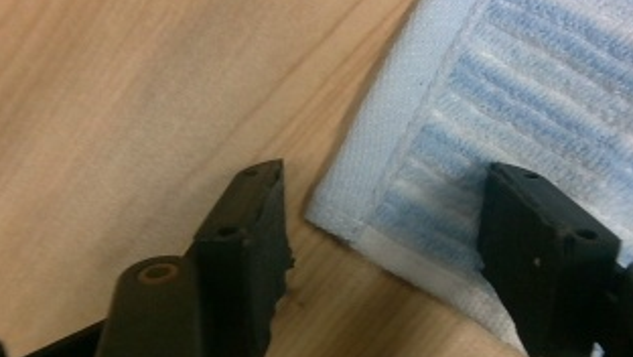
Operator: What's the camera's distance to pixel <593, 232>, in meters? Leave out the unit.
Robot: 0.068
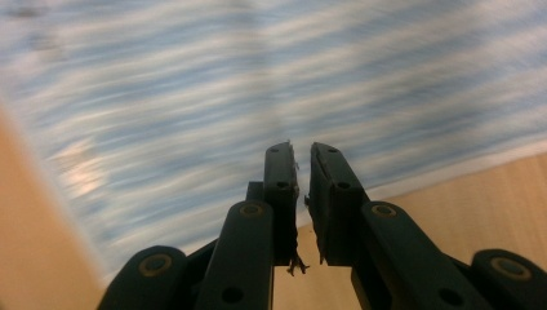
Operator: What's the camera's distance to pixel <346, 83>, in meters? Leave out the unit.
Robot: 0.141
